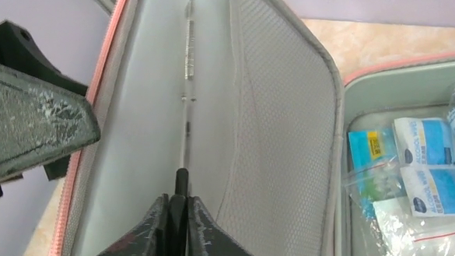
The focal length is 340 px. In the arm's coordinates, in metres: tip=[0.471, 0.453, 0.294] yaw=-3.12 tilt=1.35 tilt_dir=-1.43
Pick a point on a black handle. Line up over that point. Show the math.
Black handle: pixel (177, 236)
Spot straight below the gripper: (178, 202)
Gap right in the picture ≈ 0.009 m
Gap up in the picture ≈ -0.019 m
Picture right, in the arm's axes = (cos(yaw), sin(yaw)) = (cos(-3.12), sin(-3.12)) = (-1.000, -0.022)
Picture up, in the arm's axes = (-sin(yaw), cos(yaw)) = (0.022, -1.000)
Move = gap right · picture right + gap up · picture up = 0.009 · (-1.000, -0.022) + (-0.019) · (0.022, -1.000) = (-0.009, 0.019) m
Goal = tip + move = (0.471, 0.453) + (-0.009, 0.019) = (0.462, 0.472) m
Distance to move = √((-0.009)² + 0.019²) = 0.021 m
Lined up before moving (within 0.02 m)? 0.021 ≥ 0.02, so no
